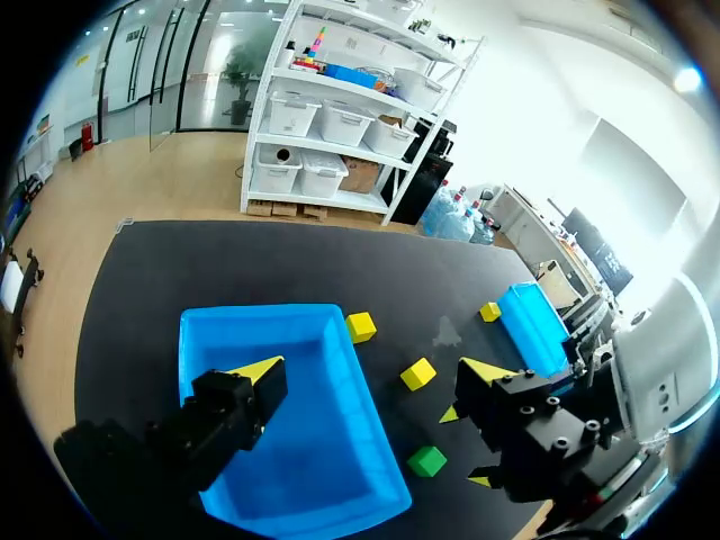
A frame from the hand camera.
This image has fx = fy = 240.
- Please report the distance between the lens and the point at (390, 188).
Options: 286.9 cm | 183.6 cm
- 183.6 cm
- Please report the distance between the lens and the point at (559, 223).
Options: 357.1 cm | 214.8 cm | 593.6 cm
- 214.8 cm
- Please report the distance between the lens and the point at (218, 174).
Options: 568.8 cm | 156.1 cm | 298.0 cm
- 156.1 cm
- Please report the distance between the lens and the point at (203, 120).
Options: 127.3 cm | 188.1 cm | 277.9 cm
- 188.1 cm
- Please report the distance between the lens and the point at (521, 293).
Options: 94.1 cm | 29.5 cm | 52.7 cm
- 52.7 cm
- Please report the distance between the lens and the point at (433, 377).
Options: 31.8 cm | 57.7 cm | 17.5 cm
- 31.8 cm
